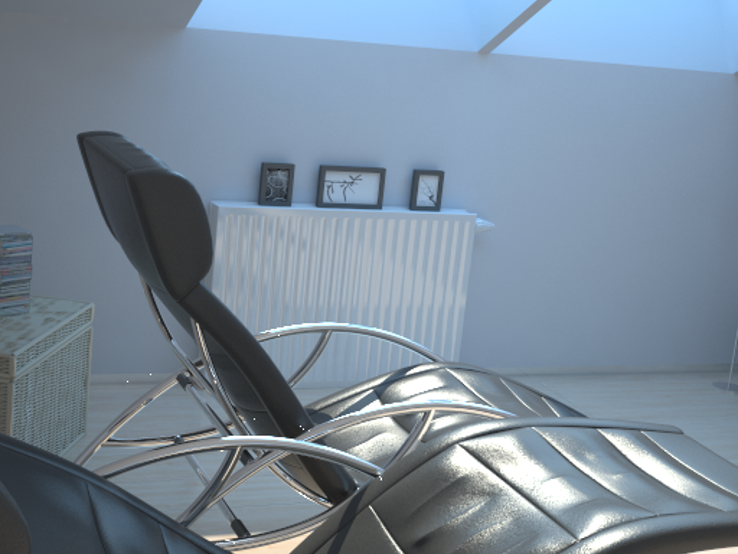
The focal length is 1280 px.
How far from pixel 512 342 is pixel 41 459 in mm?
3660

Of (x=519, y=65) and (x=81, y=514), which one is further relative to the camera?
(x=519, y=65)

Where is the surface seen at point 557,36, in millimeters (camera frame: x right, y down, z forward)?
(858, -1096, 5857)

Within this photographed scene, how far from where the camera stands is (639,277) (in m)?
6.28

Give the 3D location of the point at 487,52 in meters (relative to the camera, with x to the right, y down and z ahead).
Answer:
(0.53, -0.99, 5.67)

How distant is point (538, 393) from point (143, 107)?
2008 mm

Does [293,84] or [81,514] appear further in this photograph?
[293,84]

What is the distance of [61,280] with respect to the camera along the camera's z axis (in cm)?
519

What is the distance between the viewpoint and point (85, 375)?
185 inches

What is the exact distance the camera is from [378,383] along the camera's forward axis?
4.10 m

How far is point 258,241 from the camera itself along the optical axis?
534 cm

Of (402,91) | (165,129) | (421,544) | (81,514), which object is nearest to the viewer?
(81,514)

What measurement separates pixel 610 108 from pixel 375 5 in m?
1.25

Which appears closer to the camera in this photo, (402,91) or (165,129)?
(165,129)

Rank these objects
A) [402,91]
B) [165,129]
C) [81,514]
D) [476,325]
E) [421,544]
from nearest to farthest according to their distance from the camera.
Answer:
[81,514] < [421,544] < [165,129] < [402,91] < [476,325]

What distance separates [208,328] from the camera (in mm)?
3149

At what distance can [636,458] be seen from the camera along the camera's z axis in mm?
3096

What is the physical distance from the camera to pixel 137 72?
201 inches

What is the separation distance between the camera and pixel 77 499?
8.64 feet

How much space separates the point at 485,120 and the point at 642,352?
1508mm

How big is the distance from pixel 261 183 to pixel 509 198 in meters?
1.22

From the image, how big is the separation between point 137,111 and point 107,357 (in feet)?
3.40

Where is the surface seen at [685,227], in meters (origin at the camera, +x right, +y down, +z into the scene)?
(1.55, -0.24, 6.32)
